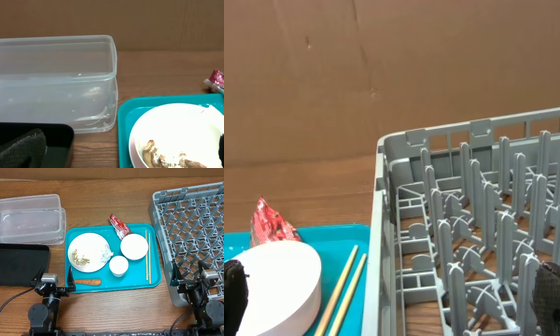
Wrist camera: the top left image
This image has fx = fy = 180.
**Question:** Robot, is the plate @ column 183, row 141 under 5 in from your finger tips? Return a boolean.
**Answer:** false

